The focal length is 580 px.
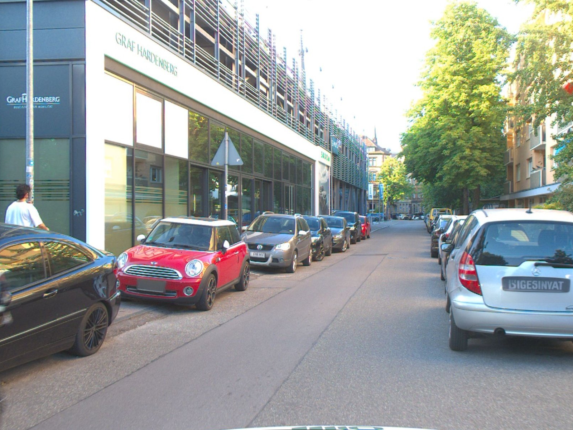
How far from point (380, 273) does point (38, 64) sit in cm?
922

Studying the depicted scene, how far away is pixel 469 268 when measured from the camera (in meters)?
6.30

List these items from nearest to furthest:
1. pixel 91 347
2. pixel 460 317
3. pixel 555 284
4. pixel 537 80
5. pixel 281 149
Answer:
1. pixel 555 284
2. pixel 460 317
3. pixel 91 347
4. pixel 537 80
5. pixel 281 149

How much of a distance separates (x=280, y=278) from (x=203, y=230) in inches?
165

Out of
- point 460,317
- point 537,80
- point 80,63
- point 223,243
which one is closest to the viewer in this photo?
point 460,317

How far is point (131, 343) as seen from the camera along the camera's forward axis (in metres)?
7.42

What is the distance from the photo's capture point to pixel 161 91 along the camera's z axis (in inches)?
628

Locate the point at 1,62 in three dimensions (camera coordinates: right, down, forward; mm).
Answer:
(-6081, -3110, 12578)

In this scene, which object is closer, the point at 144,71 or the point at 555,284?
the point at 555,284

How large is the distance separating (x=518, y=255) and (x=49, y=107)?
10.3 metres

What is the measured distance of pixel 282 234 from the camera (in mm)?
15952

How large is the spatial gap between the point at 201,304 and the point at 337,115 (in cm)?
4267

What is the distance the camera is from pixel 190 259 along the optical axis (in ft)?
31.4

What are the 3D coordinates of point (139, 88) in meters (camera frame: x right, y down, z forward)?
(-3.68, -3.02, 14.64)

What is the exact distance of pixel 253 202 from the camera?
24734 millimetres

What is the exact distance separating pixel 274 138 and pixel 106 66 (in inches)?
589

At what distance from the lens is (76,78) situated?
12548 mm

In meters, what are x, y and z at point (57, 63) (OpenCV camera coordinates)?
(-4.93, -3.11, 12.63)

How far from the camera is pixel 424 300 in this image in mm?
10273

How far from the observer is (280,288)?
12309 millimetres

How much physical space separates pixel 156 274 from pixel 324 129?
34.6m

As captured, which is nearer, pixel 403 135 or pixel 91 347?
pixel 91 347
